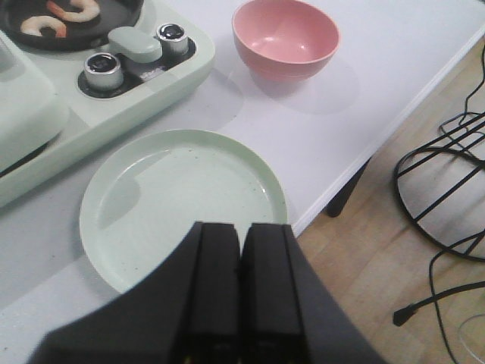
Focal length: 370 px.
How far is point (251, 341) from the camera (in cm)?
7.1
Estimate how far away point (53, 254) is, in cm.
32.3
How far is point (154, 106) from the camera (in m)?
0.38
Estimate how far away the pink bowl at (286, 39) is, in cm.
48.7
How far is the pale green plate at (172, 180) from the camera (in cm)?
34.4
